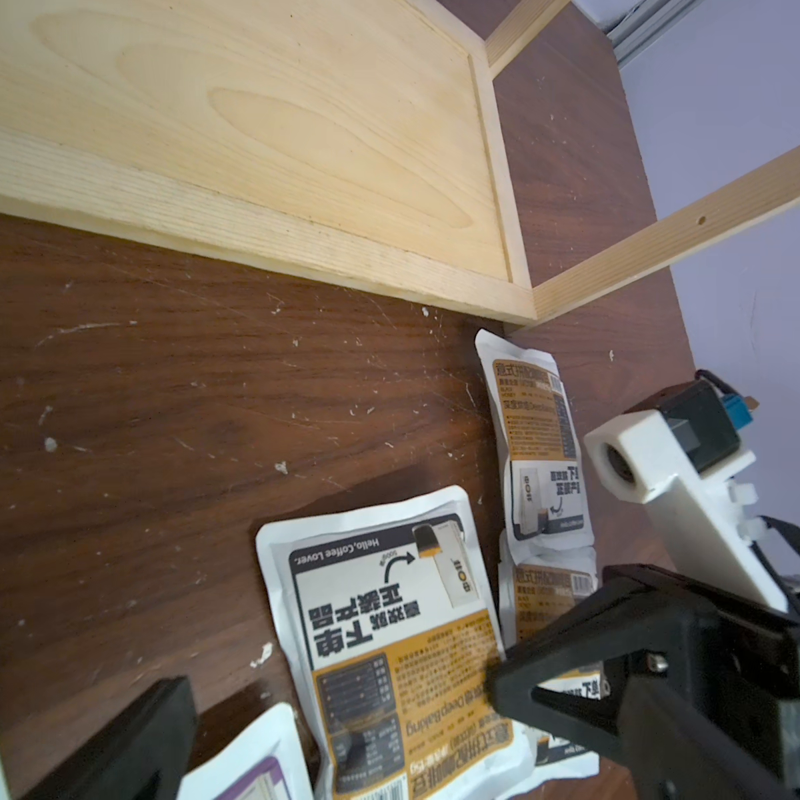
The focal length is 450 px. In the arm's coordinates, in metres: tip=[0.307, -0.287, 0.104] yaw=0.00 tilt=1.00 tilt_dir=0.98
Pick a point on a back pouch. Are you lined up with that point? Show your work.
Back pouch: at (537, 443)
Spot straight below the gripper: (241, 637)
Offset right in the image ≈ 0.152 m
Offset up in the image ≈ 0.085 m
Image right, in the arm's axes = (cos(yaw), sin(yaw)) = (cos(0.00), sin(0.00)) = (1.000, 0.000)
Image up, in the arm's axes = (-sin(yaw), cos(yaw)) = (0.000, 1.000)
Move = offset right × image right + offset up × image up = 0.152 × (1.000, 0.000) + 0.085 × (0.000, 1.000) = (0.152, 0.085) m
Target = tip + move = (0.307, -0.287) + (0.152, 0.085) = (0.459, -0.202) m
Distance to move = √(0.152² + 0.085²) = 0.174 m
Lined up (within 0.02 m)? 0.174 ≥ 0.02, so no
